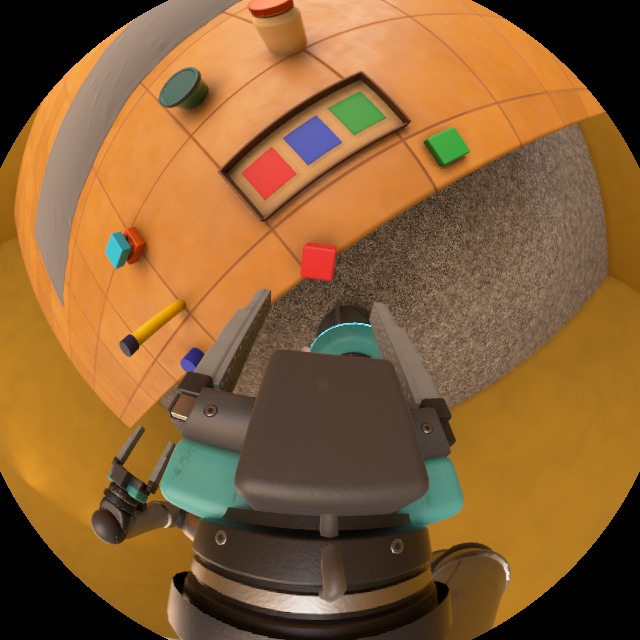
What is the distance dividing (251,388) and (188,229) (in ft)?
4.687

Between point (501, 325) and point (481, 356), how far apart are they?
0.268 meters

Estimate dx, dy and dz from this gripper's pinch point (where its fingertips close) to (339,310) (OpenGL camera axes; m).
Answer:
(0.082, 0.029, -0.742)

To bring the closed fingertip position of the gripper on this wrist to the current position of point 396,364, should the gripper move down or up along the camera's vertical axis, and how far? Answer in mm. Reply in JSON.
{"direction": "down", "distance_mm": 36}

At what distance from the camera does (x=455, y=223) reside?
0.855 m

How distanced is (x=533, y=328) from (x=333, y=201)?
6.034ft

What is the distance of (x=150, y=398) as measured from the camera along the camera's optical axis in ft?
1.697

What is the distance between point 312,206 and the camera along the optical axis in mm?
250

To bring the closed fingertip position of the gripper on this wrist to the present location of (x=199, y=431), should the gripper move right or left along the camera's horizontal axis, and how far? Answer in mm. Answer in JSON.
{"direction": "left", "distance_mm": 35}

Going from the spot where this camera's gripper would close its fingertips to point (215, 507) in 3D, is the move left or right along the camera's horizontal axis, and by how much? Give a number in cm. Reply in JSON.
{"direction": "left", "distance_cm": 2.4}

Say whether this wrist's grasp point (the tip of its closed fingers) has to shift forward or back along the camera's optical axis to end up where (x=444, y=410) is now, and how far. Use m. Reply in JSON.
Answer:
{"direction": "back", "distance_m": 0.095}

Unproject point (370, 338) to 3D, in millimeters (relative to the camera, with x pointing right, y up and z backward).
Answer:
(184, -67, -759)

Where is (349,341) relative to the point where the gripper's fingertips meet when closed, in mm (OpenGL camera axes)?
(105, -89, -592)

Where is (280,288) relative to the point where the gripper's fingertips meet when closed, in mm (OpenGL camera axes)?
(-59, 34, -140)

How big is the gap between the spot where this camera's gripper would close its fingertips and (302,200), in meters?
0.165

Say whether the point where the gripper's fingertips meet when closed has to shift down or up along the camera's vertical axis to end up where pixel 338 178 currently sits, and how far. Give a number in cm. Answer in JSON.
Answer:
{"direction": "up", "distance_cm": 16.8}

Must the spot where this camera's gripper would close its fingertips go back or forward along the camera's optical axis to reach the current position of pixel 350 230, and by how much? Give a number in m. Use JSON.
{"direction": "forward", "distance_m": 0.093}

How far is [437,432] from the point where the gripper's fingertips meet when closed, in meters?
0.129

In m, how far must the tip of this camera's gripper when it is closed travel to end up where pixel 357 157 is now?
0.205

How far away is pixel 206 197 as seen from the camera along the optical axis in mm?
247
